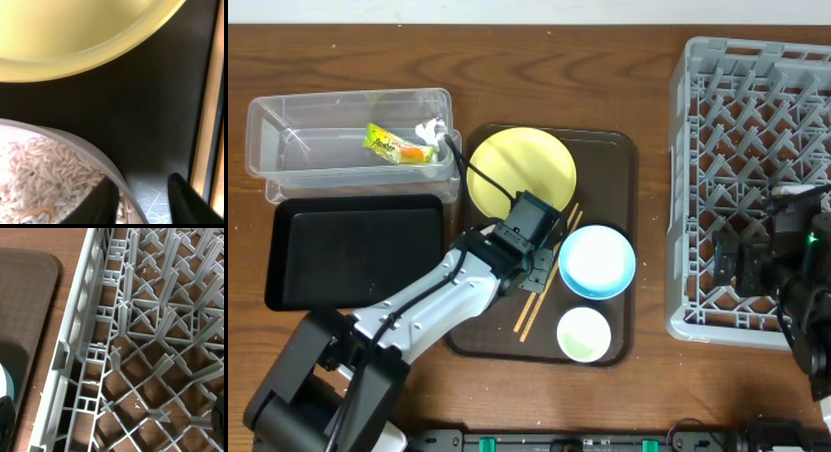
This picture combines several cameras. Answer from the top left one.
Checking: how far is the brown tray at (145,112) from my camera right now? Answer in cm. Just the number.
11.1
Between pixel (120,53) and the rice at (40,174), what's the distance? Answer in cm. Just the number.
7.4
What is the direct line distance between the brown tray at (145,112) and the chopsticks at (211,106)? Answer in cm. Just the number.
3.6
the depth at pixel (158,99)? Answer in cm. Just the number.
11.0
Say the depth of the rice at (40,174). Answer in cm. Just the number.
11.1
